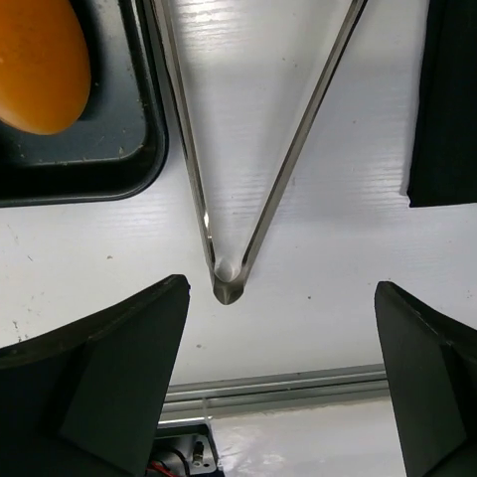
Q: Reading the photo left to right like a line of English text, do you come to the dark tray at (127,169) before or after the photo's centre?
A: before
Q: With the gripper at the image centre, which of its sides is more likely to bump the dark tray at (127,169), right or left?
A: left
